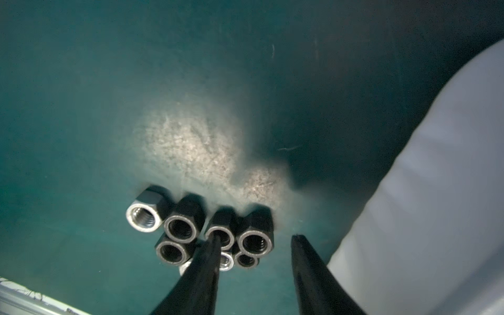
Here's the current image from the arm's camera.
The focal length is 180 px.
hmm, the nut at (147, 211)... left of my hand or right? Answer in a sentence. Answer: For the nut at (147, 211), it's left.
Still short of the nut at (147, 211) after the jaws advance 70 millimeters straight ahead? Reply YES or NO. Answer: NO.
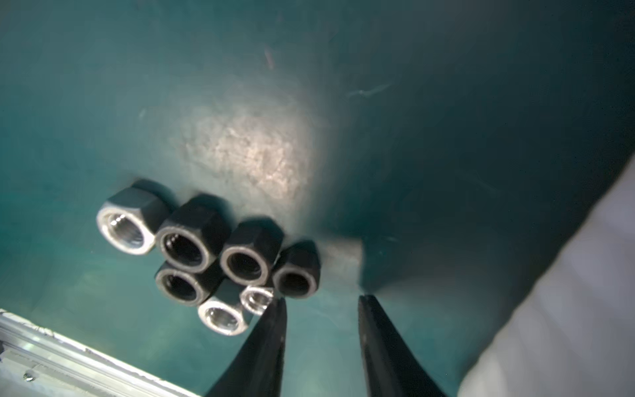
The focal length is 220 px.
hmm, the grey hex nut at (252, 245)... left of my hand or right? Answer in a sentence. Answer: For the grey hex nut at (252, 245), it's left.
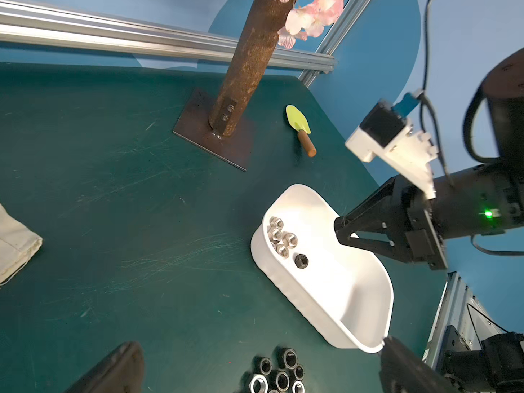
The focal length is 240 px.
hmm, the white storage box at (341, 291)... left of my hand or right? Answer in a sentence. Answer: For the white storage box at (341, 291), it's right.
